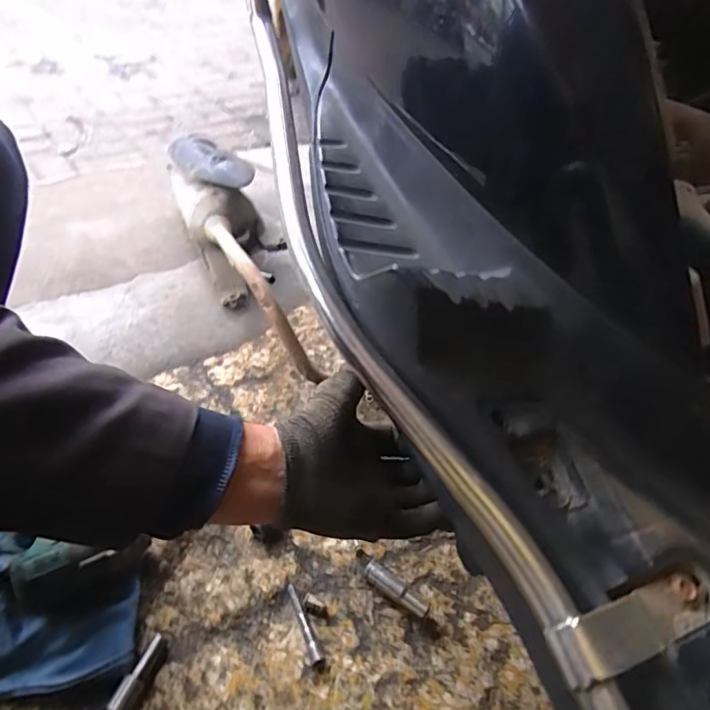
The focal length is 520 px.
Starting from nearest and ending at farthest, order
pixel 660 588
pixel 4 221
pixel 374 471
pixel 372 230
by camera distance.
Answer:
pixel 660 588, pixel 372 230, pixel 374 471, pixel 4 221

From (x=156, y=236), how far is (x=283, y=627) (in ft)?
2.709

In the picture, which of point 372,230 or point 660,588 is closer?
point 660,588

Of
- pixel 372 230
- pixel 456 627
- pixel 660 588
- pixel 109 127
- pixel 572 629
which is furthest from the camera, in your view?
pixel 109 127

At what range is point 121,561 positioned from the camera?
51.5cm

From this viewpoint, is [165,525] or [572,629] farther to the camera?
[165,525]

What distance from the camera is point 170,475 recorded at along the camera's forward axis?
0.282m

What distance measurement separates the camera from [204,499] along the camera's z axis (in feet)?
0.948

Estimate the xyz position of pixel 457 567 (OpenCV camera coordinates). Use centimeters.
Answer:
(11.8, 24.4, 59.3)

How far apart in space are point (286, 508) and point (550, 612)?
0.161m

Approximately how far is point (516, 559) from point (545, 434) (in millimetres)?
75

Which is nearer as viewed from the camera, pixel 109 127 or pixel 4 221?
pixel 4 221

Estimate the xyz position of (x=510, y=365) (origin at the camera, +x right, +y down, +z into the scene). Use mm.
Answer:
(86, 6, 286)

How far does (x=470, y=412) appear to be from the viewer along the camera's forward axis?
10.98 inches

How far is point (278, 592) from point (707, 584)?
41.6 cm

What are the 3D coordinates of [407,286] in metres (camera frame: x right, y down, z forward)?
(0.027, -0.035, 0.263)

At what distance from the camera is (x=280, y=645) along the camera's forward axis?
0.521m

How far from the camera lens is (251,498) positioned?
0.317 meters

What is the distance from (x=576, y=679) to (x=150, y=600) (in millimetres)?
459

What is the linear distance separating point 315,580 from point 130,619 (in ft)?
0.619

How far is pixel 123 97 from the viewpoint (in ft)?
6.290

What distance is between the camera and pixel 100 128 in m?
1.767

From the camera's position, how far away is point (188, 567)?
22.31 inches
